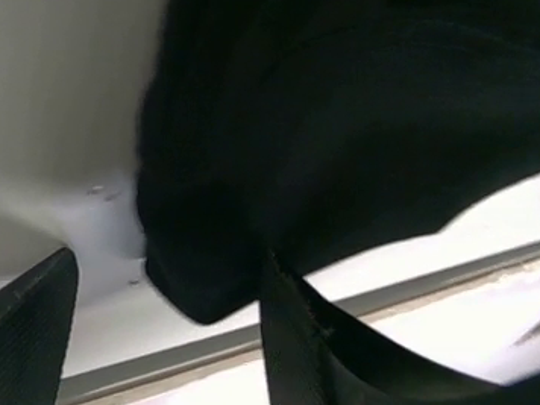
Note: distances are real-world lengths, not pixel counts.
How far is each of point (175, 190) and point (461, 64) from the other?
80mm

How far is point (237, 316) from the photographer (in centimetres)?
21.4

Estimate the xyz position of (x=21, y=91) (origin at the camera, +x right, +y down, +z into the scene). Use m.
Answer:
(-0.045, -0.020, 0.103)

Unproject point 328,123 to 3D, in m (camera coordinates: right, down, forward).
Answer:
(0.014, -0.020, 0.151)

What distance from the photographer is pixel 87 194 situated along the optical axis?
13.1 centimetres

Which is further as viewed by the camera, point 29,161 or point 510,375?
point 510,375

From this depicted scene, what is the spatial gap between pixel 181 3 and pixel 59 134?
3.5 cm

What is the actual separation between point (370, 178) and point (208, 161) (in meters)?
0.060

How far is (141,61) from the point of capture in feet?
0.370

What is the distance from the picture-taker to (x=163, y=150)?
5.18 inches

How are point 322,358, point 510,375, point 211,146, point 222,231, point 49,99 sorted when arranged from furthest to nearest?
point 510,375
point 222,231
point 211,146
point 49,99
point 322,358

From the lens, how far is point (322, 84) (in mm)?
141

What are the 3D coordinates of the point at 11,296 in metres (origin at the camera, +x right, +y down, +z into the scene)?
(-0.047, 0.017, 0.104)

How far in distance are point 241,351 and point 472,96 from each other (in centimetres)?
12.2

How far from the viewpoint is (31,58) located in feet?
0.326

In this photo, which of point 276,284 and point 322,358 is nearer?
point 322,358

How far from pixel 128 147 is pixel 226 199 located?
1.30 inches

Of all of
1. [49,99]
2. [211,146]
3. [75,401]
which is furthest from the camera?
[75,401]

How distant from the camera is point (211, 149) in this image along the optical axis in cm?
13.6

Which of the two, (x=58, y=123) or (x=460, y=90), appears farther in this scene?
(x=460, y=90)

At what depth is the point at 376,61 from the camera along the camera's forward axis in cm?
14.3

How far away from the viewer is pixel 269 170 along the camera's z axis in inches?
5.99

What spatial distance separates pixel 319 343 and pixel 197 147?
6.0 cm
